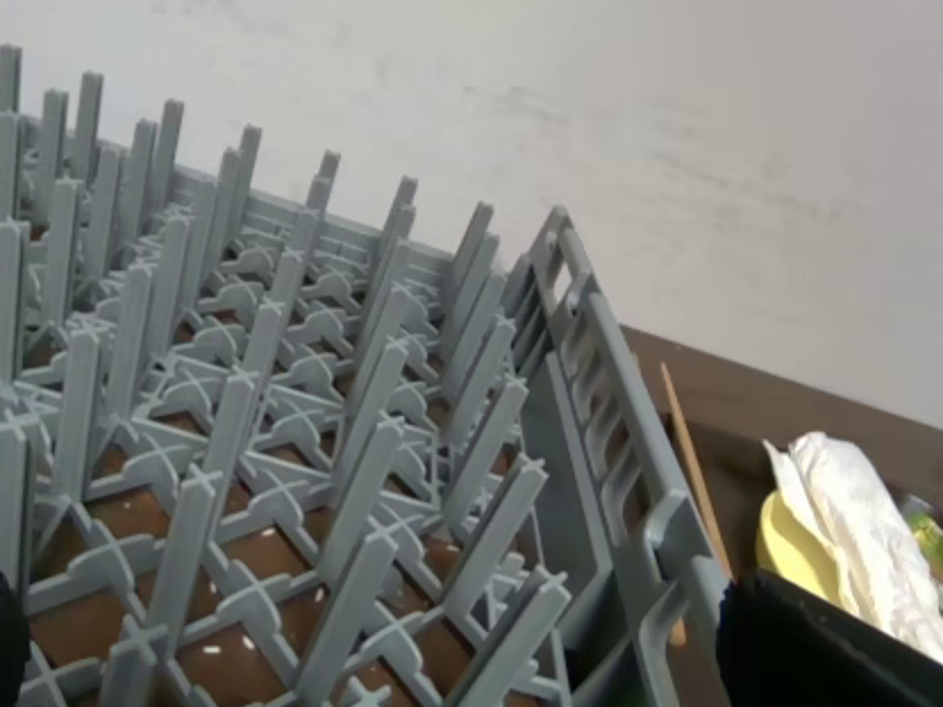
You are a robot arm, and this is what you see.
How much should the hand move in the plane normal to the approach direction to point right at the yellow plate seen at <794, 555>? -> 9.4 in right, then 8.1 in down
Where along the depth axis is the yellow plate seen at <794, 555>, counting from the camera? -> 15.9 in
